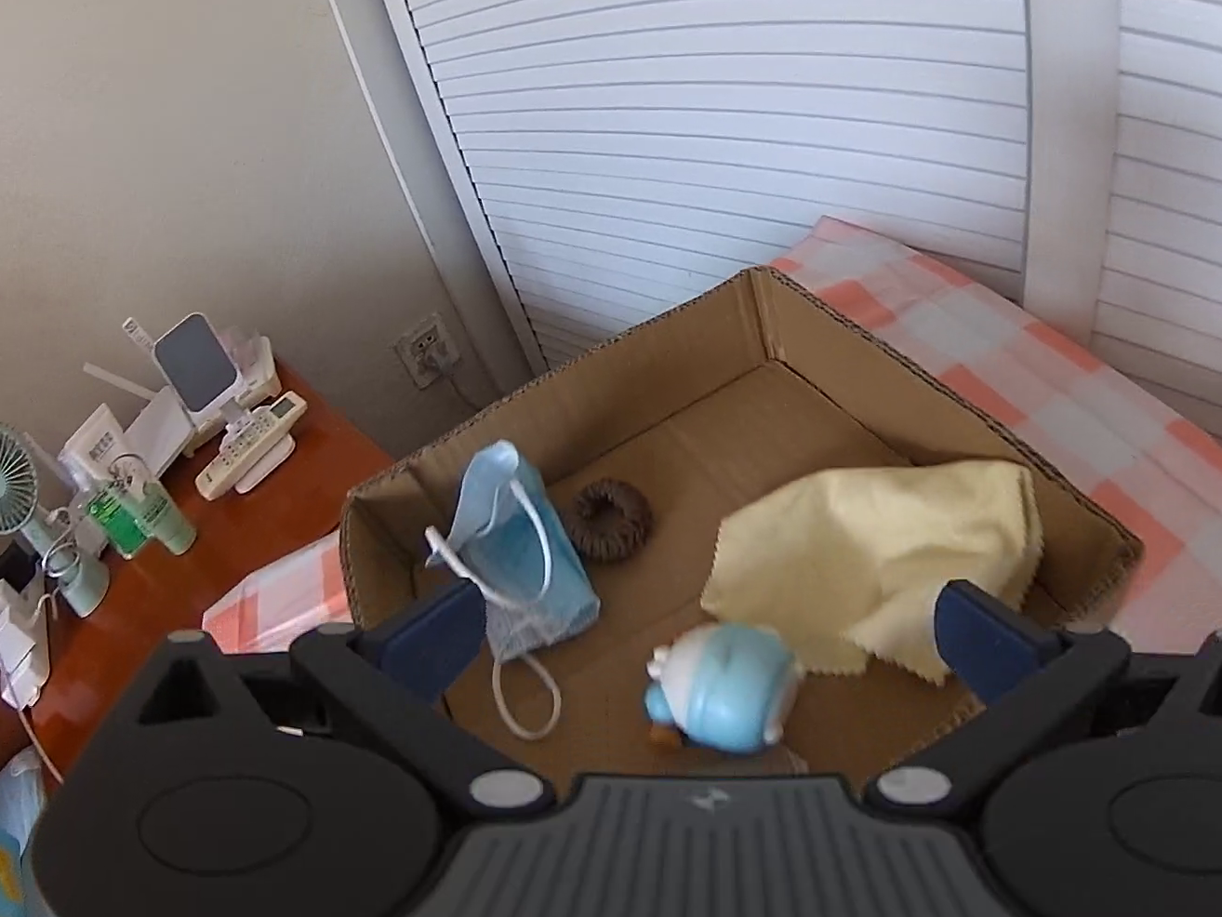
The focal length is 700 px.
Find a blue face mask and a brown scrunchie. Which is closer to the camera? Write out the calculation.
Blue face mask: pixel (509, 541), depth ≈ 29.1 cm
Brown scrunchie: pixel (606, 520), depth ≈ 32.7 cm
Comparison: 29.1 < 32.7
Closer: blue face mask
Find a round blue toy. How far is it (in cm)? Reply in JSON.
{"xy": [725, 684], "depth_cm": 21.6}
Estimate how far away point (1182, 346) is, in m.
0.355
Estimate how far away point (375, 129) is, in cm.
76.4
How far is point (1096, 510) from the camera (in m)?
0.206
